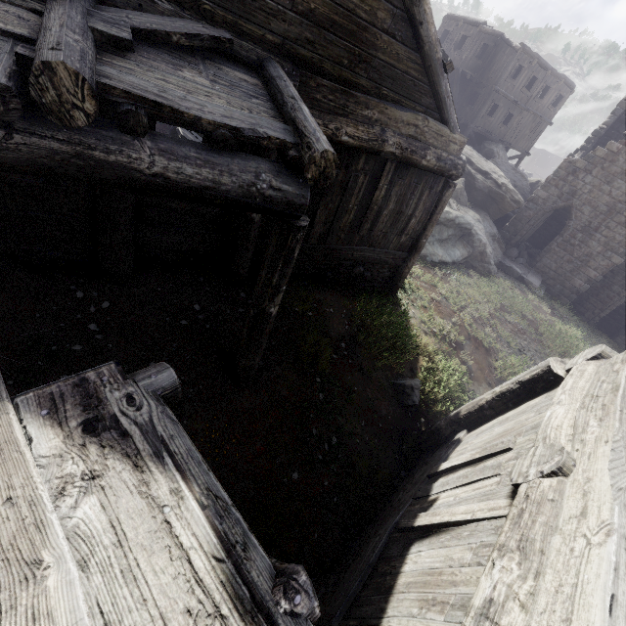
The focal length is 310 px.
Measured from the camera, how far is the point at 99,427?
1.60 m

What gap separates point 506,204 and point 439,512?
20.4 metres

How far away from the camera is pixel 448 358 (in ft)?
29.7

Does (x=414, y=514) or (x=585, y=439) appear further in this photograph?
(x=414, y=514)

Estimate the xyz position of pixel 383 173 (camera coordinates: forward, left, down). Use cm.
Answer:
(639, -145, -285)

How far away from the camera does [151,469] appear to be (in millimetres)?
1487

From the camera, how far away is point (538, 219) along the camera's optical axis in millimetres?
19578

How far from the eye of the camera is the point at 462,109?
27.5 meters

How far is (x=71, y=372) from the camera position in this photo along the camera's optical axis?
4551mm

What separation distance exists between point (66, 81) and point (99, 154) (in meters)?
0.50

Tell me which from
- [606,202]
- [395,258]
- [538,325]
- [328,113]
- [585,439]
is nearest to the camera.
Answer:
[585,439]

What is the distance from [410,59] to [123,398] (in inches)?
251

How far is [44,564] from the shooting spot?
1.13 meters

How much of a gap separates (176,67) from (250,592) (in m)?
4.49

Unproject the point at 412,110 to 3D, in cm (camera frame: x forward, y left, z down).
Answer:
(585, -186, -379)

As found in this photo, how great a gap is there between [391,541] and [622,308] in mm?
26868

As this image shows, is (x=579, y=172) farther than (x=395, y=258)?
Yes

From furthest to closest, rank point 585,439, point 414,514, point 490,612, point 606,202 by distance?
point 606,202 > point 414,514 > point 585,439 > point 490,612

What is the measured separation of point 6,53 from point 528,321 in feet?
56.4

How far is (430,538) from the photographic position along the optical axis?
3.32m

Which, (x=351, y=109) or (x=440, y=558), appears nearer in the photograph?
(x=440, y=558)

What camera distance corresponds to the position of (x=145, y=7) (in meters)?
3.65

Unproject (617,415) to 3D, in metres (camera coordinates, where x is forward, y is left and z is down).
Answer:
(2.69, -2.62, 0.88)
